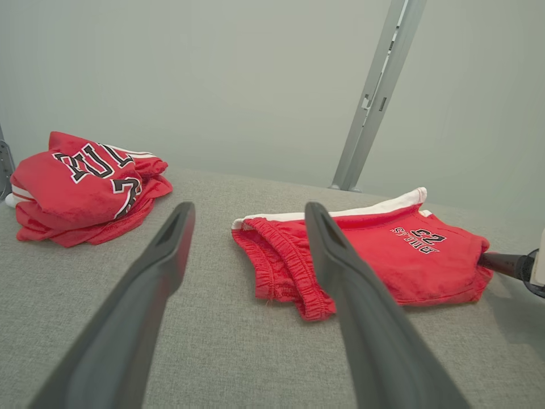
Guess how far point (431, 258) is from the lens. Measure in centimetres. 35.3
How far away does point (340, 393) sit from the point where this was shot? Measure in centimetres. 21.7
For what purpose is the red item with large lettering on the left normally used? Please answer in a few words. Being worn as clothing
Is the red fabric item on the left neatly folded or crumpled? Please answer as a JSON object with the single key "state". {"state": "crumpled"}
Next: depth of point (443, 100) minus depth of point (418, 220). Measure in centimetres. 31.5
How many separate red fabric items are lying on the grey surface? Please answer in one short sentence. There are two red fabric items on the grey surface.
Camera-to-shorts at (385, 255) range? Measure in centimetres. 33.9
